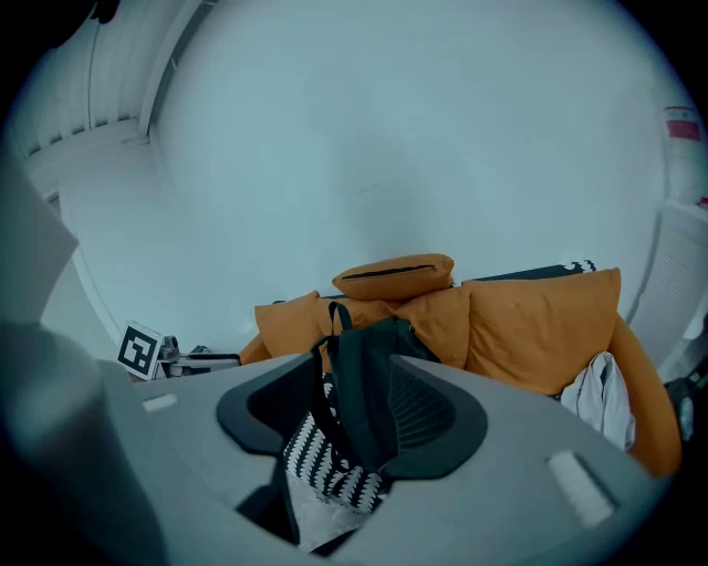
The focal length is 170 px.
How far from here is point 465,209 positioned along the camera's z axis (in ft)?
1.310

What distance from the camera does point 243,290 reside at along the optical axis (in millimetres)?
1023

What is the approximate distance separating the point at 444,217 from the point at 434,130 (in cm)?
23.9

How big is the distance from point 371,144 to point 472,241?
1.350 feet

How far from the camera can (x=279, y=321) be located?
754mm

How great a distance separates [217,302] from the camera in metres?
1.058

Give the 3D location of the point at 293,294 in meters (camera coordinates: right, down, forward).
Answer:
(-0.326, 0.086, 0.866)

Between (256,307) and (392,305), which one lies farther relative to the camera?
(256,307)

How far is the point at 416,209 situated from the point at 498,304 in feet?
1.113

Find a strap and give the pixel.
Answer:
(353,378)

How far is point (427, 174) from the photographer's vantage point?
394mm

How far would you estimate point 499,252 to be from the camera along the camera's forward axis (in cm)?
41.0

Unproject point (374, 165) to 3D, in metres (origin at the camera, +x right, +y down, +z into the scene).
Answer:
(0.059, -0.332, 0.434)

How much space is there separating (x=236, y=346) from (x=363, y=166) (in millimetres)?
1499

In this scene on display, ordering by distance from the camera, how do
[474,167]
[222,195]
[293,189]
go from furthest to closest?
[222,195] → [293,189] → [474,167]

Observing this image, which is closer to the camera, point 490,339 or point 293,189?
point 490,339

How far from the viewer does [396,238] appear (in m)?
0.523

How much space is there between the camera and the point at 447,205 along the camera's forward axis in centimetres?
41.4
